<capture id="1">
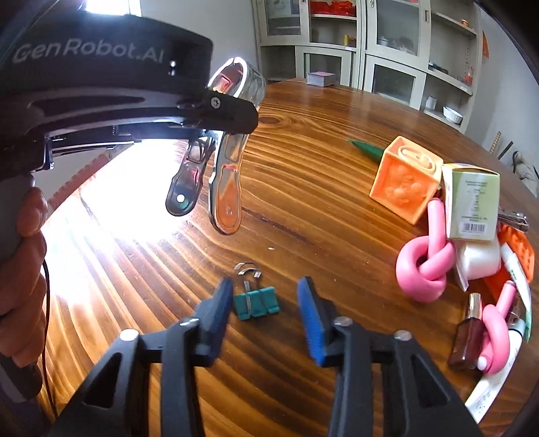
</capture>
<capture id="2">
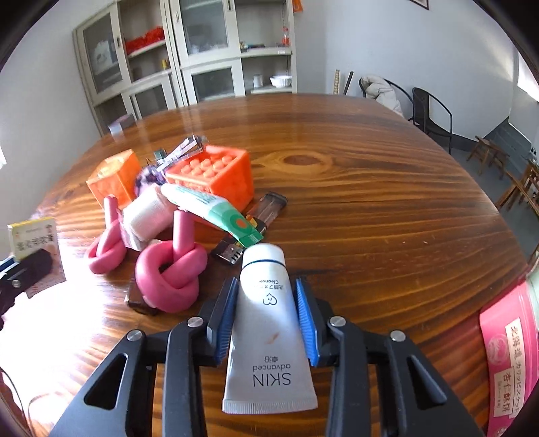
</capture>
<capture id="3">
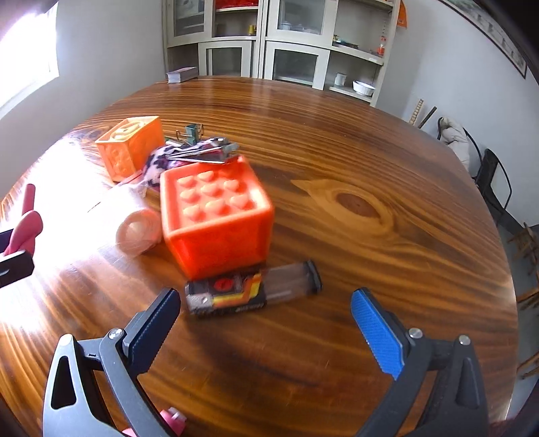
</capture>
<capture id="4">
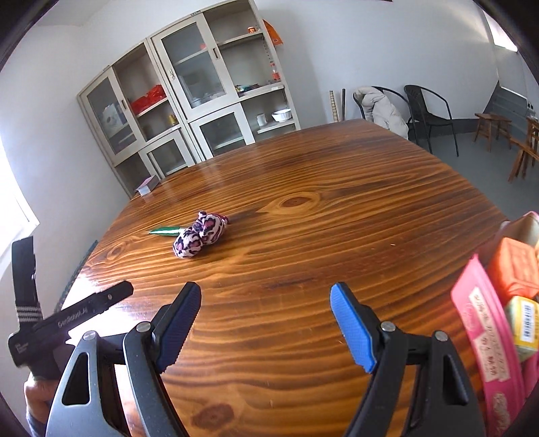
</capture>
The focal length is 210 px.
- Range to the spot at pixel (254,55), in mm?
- 1295 mm
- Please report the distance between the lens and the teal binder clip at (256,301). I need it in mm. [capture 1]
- 117 mm
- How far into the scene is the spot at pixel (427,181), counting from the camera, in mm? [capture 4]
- 266 mm
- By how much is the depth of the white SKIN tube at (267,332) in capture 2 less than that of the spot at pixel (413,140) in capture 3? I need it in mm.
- 242 mm
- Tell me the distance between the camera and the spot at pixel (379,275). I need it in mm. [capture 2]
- 136 mm
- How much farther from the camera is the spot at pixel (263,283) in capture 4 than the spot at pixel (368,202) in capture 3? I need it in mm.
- 48 mm
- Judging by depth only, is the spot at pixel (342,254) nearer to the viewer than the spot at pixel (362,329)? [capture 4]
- no
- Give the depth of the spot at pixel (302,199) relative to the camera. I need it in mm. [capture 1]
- 171 mm
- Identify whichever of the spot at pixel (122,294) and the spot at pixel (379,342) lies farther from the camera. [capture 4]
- the spot at pixel (122,294)
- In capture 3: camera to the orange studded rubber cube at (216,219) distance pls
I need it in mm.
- 97 mm
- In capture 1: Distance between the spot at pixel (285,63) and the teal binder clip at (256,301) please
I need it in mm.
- 1803 mm
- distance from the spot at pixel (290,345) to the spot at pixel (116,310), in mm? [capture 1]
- 123 mm
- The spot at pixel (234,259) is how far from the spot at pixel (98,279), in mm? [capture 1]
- 124 mm
